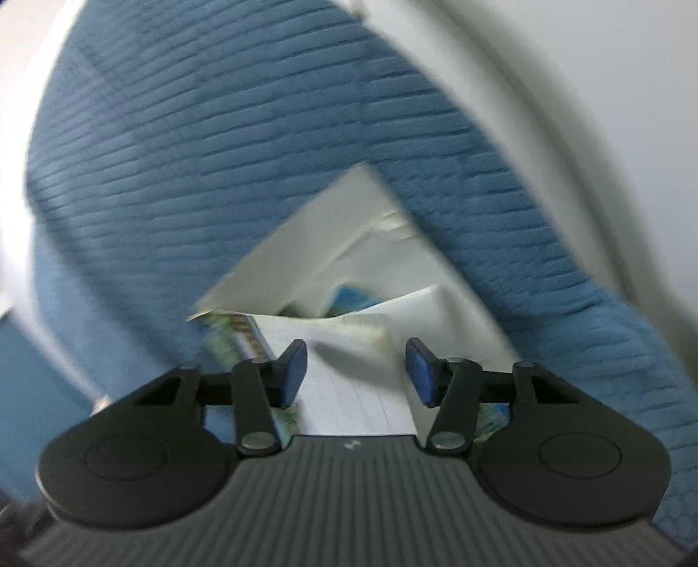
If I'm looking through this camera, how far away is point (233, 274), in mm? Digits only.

218

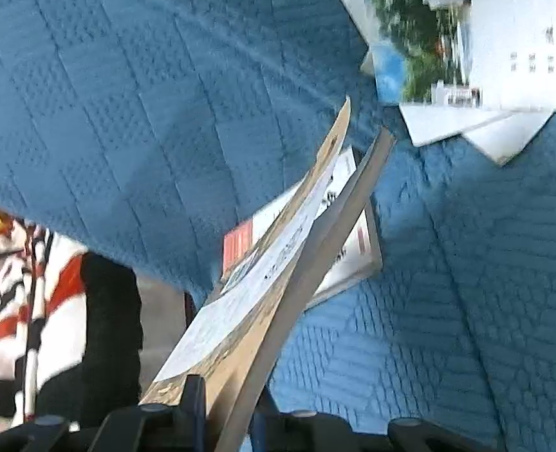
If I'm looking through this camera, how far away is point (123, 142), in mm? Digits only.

451

